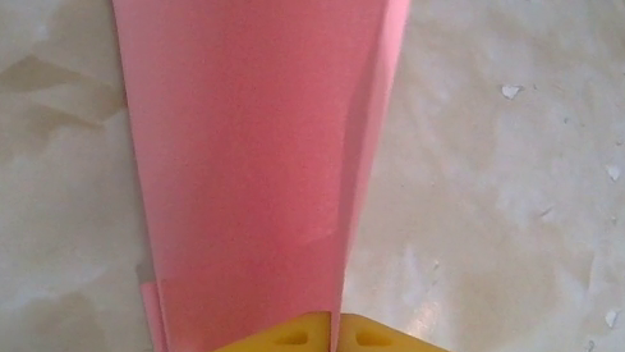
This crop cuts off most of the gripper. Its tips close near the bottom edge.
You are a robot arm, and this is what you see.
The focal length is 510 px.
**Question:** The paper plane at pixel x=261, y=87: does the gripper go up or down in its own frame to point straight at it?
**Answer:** You'd move up.

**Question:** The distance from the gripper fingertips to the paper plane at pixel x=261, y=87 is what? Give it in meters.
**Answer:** 0.06 m in a straight line.

